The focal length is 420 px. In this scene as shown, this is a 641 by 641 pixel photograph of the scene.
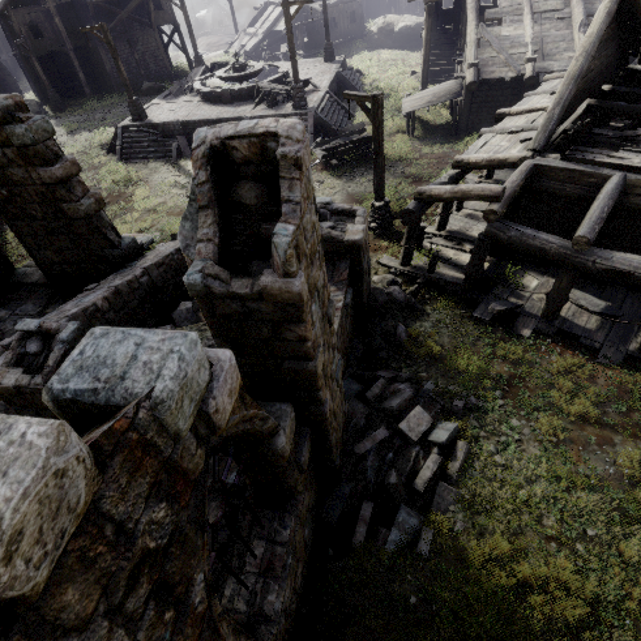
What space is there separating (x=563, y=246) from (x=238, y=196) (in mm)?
8527

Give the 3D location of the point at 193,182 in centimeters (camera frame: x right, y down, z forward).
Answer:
(-147, -161, 494)

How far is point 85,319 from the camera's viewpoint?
9.31 meters

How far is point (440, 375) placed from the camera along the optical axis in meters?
10.3

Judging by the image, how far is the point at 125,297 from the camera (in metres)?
10.2

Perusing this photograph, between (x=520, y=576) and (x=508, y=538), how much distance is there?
2.30ft

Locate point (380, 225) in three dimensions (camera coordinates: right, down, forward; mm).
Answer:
(2260, -3539, 15680)

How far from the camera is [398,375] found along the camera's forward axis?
32.8 feet

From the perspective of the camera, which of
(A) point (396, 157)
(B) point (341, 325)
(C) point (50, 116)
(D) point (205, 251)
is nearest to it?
(D) point (205, 251)

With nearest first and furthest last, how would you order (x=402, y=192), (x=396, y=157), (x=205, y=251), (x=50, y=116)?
(x=205, y=251) → (x=402, y=192) → (x=396, y=157) → (x=50, y=116)

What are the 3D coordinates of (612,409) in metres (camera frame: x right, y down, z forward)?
(6.29, 1.92, 8.85)

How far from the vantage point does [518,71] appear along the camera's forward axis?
763 inches

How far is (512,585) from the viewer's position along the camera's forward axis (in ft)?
20.8

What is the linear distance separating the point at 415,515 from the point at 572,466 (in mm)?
3228

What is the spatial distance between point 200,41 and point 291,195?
63873mm

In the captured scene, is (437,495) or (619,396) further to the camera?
(619,396)

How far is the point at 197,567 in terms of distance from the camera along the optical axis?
10.1 feet

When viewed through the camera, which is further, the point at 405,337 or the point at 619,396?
the point at 405,337

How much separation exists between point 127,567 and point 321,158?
20.3 m

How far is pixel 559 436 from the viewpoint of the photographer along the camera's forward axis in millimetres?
8372

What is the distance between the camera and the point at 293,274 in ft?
14.3

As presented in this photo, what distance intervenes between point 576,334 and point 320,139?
1585 centimetres

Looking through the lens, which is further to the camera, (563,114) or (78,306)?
(563,114)
